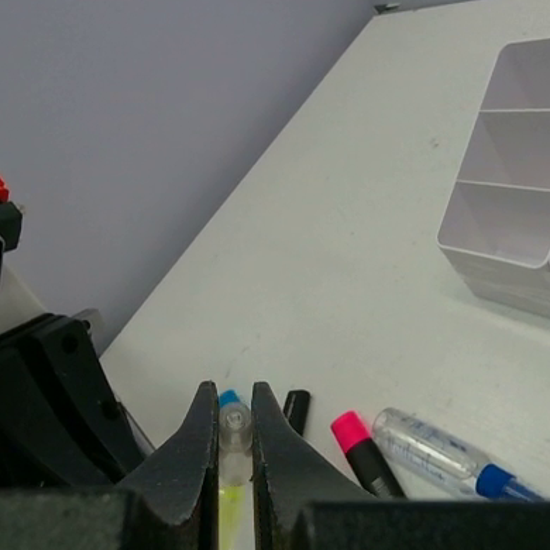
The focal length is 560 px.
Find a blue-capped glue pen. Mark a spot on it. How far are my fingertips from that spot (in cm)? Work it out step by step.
Where the fingertips would meet: pixel (240, 381), depth ≈ 14.9 cm
Blue-capped glue pen: pixel (439, 457), depth ≈ 38.2 cm
Forward = object depth − fingertip depth = 38.2 − 14.9 = 23.3 cm
Right of the fingertips ≈ 13.5 cm
Down from the fingertips ≈ 8.1 cm
Distance = √(forward² + right² + down²) = √(23.3² + 13.5² + 8.1²) = 28.1 cm
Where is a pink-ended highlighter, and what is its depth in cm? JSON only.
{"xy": [361, 450], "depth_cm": 43.6}
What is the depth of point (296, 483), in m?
0.082
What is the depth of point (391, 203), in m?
0.603
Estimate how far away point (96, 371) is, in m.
0.234
